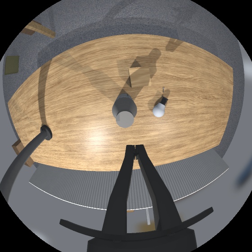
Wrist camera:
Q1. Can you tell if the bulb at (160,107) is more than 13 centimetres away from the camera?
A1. yes

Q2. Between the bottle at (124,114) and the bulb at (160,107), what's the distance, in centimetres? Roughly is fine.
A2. roughly 19 centimetres

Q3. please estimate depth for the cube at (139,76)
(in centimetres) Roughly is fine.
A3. roughly 22 centimetres

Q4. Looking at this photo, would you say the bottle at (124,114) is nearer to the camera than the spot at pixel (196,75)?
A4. yes

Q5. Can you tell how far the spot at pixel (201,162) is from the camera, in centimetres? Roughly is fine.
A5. roughly 47 centimetres

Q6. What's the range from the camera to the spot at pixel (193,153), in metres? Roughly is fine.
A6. roughly 0.46 metres

